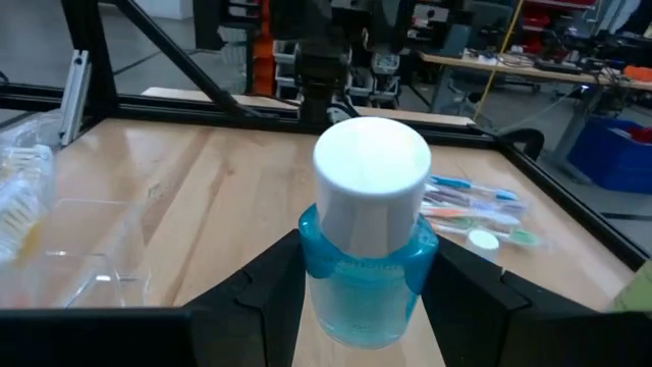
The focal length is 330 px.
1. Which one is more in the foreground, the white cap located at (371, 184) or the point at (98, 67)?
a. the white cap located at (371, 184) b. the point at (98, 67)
a
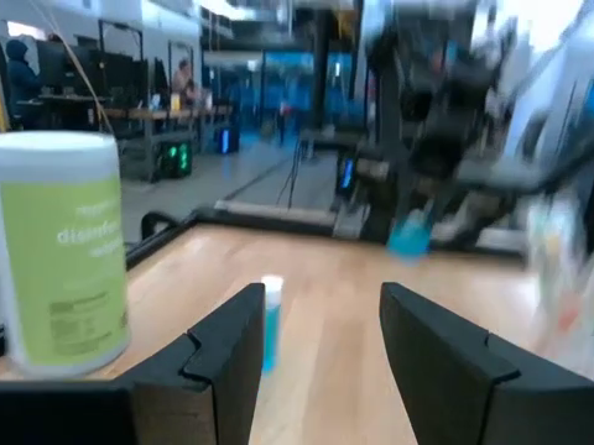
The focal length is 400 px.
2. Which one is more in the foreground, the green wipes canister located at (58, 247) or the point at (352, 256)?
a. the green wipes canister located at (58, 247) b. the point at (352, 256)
a
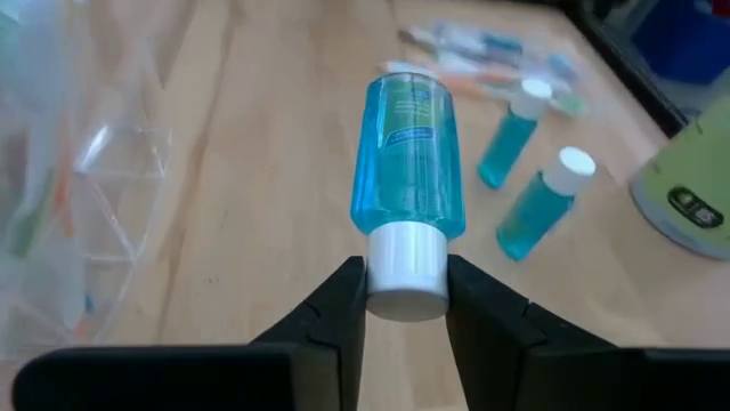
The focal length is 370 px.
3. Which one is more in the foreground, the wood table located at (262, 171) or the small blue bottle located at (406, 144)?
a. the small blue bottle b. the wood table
a
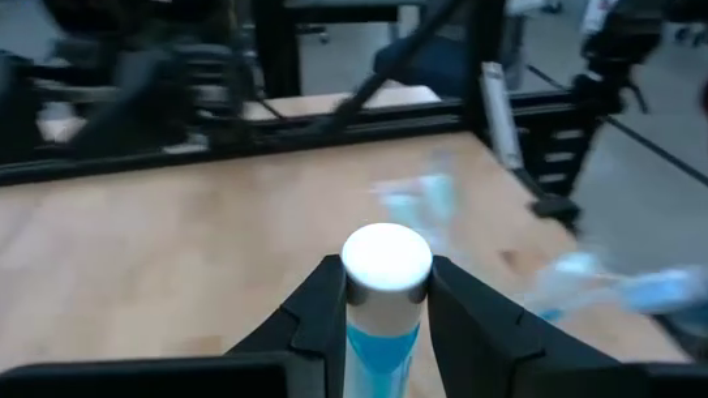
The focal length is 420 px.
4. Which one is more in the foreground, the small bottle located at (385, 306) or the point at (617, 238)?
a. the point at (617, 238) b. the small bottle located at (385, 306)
b
